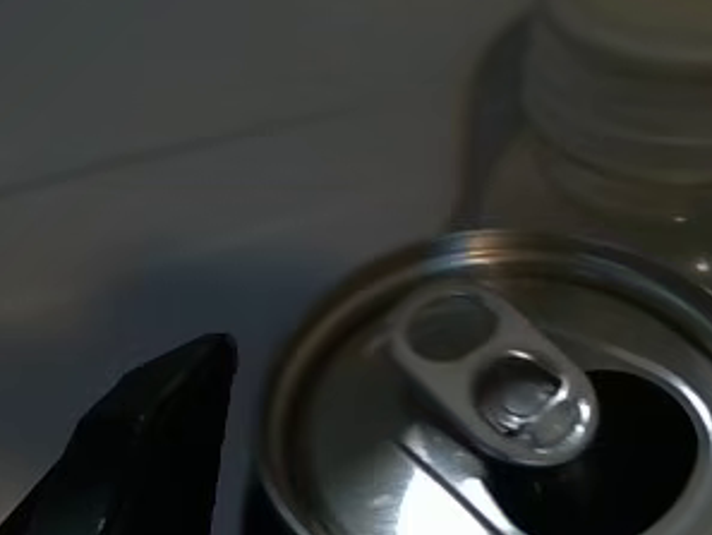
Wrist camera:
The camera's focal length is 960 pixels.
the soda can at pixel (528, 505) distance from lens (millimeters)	77
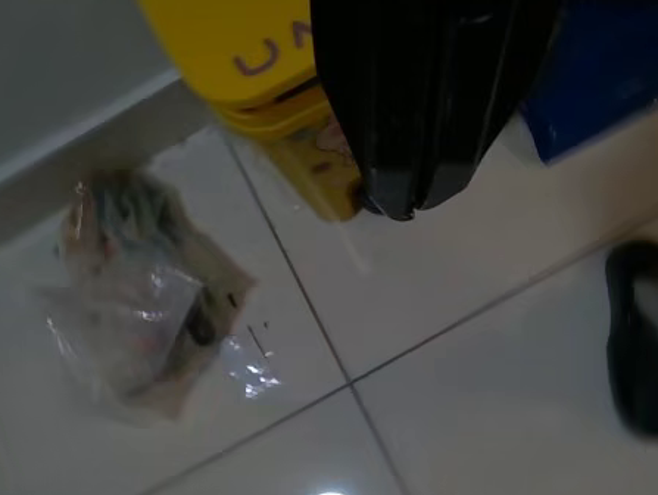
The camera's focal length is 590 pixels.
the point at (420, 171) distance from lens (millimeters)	87
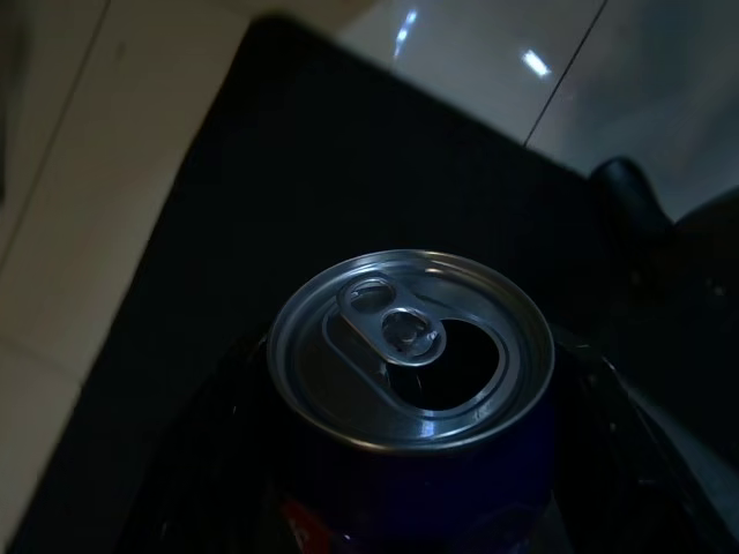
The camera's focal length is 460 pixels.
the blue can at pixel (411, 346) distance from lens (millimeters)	78
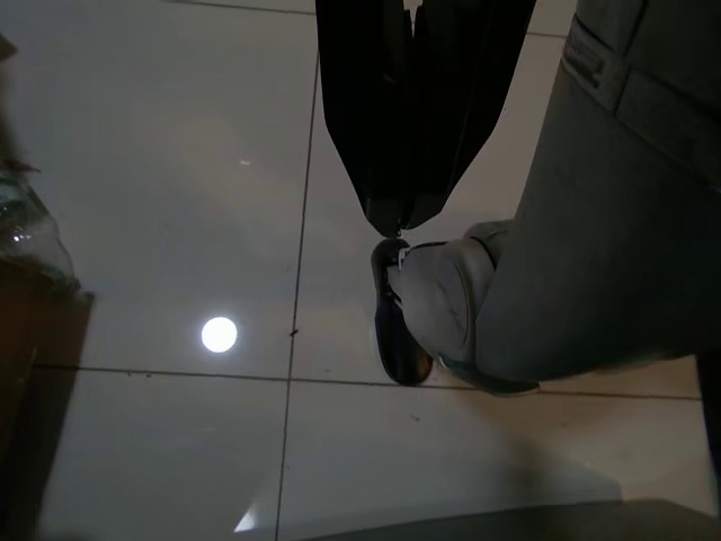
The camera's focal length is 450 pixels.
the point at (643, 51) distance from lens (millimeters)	96
